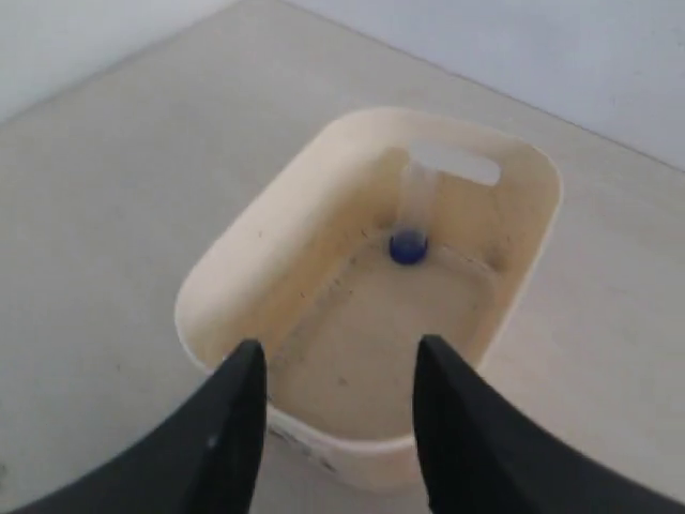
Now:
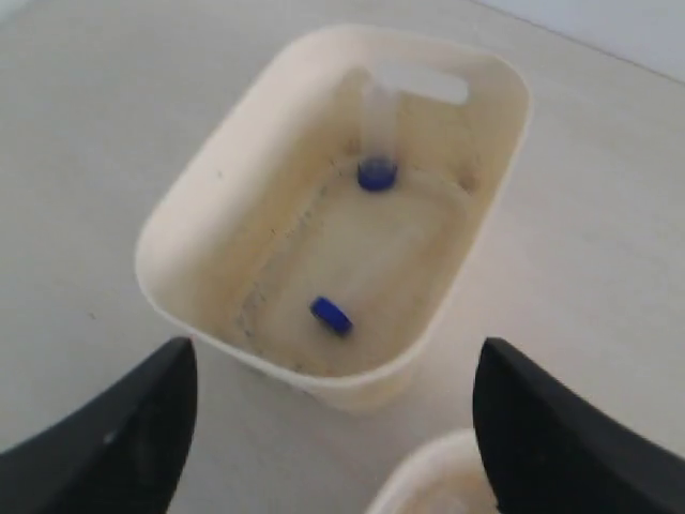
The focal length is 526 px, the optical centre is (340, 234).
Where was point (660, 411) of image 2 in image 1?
out of view
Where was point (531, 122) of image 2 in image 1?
[560, 210]
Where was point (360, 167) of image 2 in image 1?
[392, 240]
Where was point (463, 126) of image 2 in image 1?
[495, 208]
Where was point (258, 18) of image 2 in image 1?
[303, 100]
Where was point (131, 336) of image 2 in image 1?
[153, 389]
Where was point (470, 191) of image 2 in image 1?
[499, 271]
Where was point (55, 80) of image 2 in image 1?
[111, 142]
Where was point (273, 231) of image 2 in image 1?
[302, 296]
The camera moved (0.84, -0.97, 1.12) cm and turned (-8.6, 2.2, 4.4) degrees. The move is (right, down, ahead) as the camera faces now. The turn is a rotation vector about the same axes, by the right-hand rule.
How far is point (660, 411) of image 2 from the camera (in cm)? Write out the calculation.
Match in image 1: out of view, so can't triangulate
Estimated depth ~ 35.4 cm
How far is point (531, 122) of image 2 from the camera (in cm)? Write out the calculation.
Match in image 1: (560, 210)
Lens distortion: small
Without the rotation = (560, 210) rotated by (8.6, -2.2, -4.4) degrees = (535, 114)
Disparity in y = 114 - 122 = -8 px, too small to triangulate
Estimated depth ~ 48.7 cm
